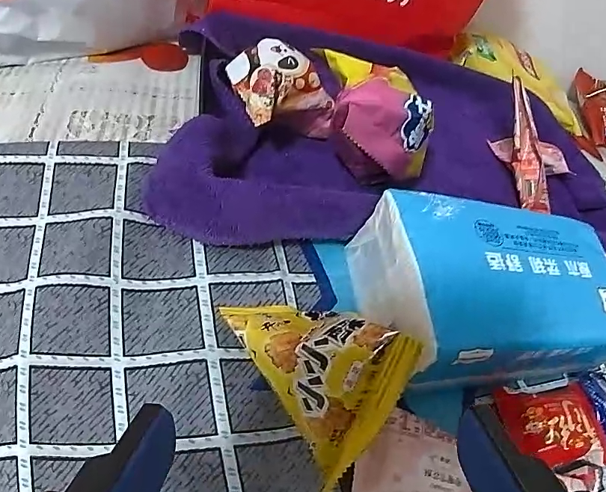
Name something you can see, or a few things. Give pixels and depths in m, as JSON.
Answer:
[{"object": "blue tissue pack", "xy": [491, 288], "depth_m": 0.187}, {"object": "yellow packet", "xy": [334, 377], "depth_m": 0.155}]

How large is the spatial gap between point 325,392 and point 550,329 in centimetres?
11.1

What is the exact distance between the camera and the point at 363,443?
0.496 feet

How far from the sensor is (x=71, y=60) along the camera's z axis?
0.310 m

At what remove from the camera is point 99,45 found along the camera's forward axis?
0.314 m

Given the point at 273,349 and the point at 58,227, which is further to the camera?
the point at 58,227

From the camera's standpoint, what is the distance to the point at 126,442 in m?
0.088

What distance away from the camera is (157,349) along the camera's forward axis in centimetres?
19.1

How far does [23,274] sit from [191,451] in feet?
0.377

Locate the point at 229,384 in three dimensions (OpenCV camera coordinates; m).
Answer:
(-0.032, 0.059, 0.189)

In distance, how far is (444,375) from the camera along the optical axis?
18.7 centimetres

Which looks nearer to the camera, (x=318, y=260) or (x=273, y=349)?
(x=273, y=349)

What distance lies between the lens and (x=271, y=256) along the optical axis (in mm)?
236

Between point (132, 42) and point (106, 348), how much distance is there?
263mm

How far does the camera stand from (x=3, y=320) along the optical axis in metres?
0.175

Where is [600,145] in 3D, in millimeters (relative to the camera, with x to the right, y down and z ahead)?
(384, -141, 501)

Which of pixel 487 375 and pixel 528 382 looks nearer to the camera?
pixel 487 375

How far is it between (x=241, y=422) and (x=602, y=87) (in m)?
0.618
